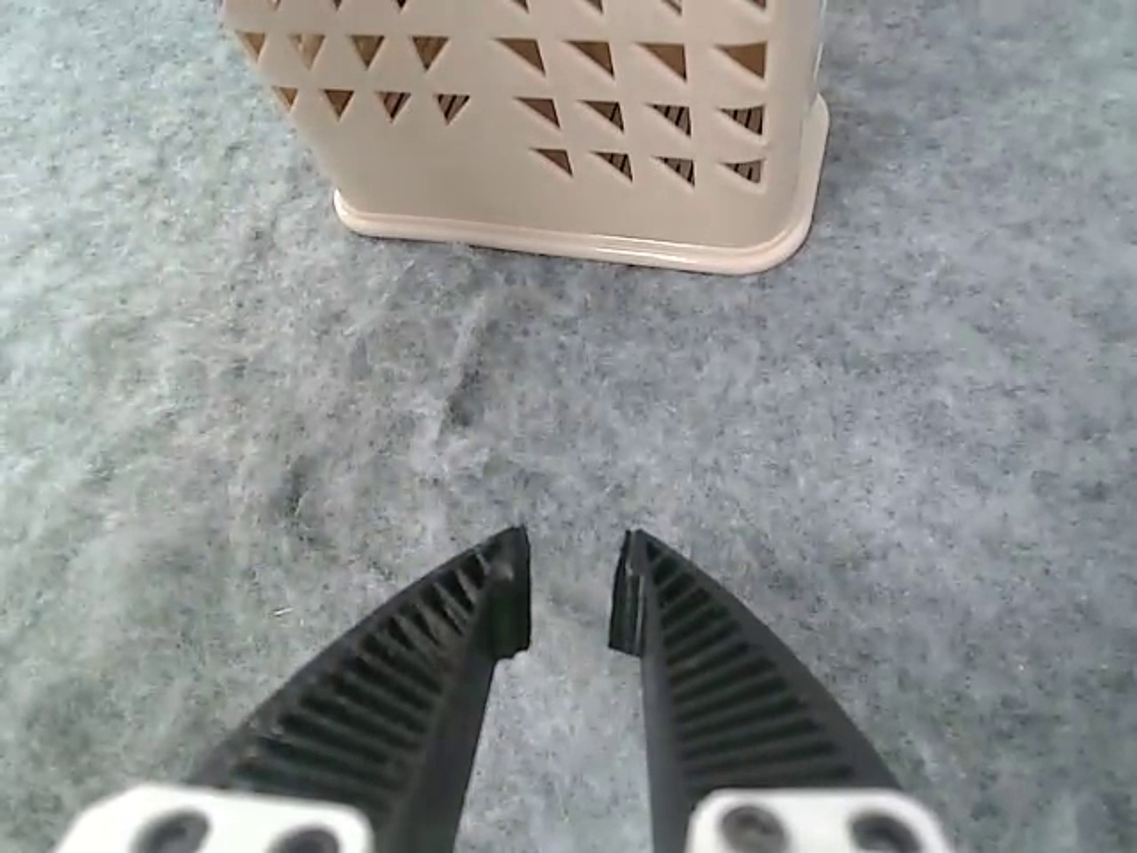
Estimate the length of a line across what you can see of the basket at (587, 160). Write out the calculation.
Physical size ≈ 14.4 cm
Edge pixels: (302, 136), (825, 136)
Size in pixels = 825 - 302 = 523 px
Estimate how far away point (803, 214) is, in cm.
21.4
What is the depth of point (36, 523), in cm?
21.3
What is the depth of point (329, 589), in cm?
19.0
